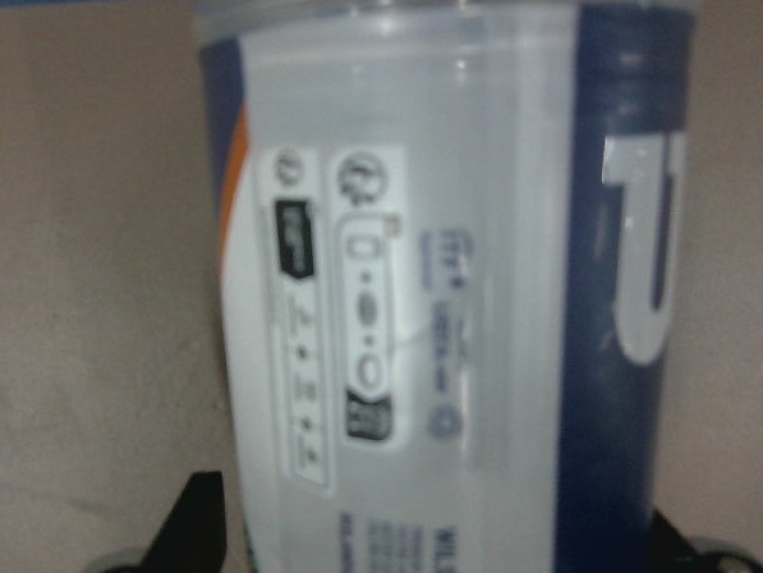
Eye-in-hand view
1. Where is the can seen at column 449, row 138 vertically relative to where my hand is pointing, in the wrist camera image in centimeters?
up 8.1
